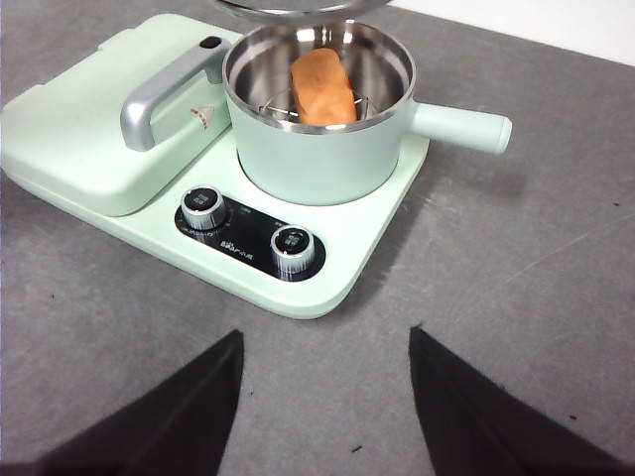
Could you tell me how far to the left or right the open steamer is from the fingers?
Left by 0.2 inches.
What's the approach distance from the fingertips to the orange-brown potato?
About 10.7 inches.
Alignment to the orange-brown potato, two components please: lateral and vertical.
Left by 0.1 inches / up by 2.2 inches.
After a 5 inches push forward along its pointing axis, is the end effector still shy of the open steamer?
Yep.
